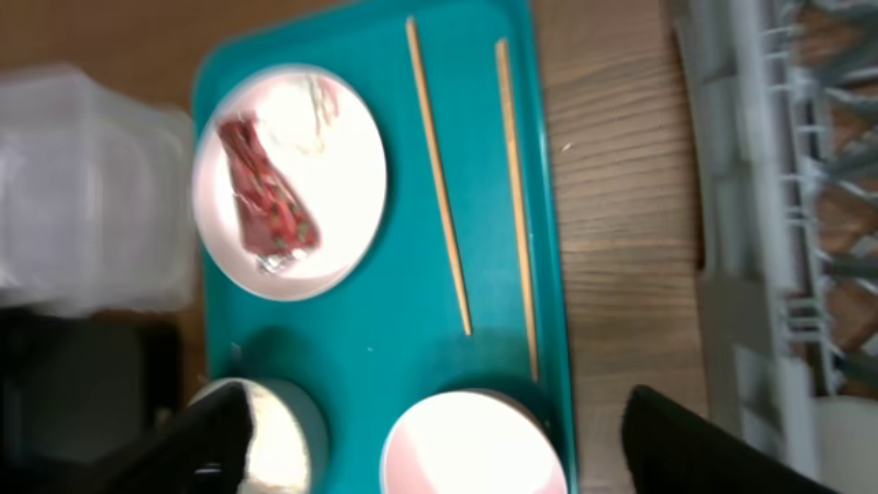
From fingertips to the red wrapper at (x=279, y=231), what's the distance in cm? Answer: Roughly 29.4 cm.
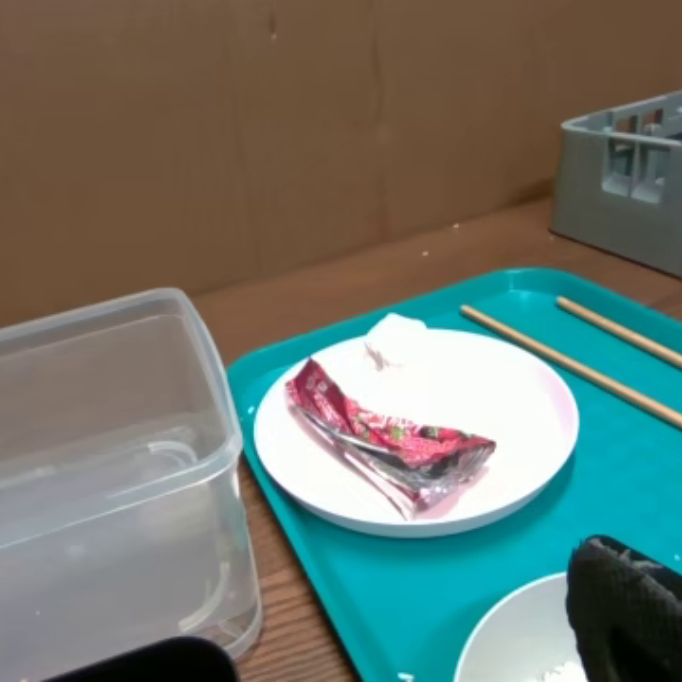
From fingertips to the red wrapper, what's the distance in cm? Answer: Roughly 25.0 cm.
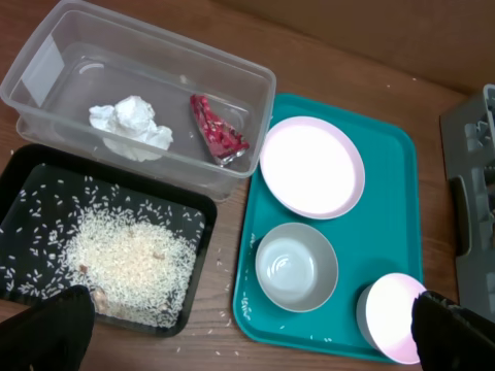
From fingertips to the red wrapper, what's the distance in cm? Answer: Roughly 42.8 cm.
